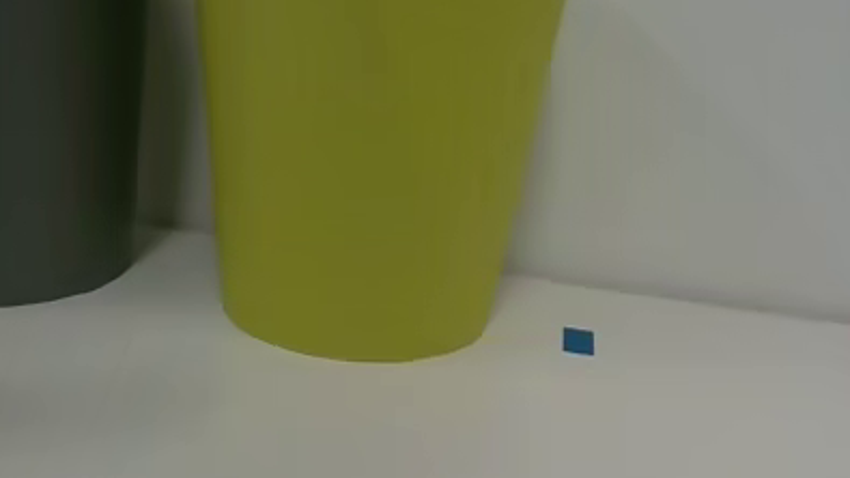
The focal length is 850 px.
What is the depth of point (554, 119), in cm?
56.2
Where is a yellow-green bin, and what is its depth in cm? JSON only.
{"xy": [375, 89], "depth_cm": 37.8}
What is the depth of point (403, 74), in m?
0.376
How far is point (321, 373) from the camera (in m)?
0.426
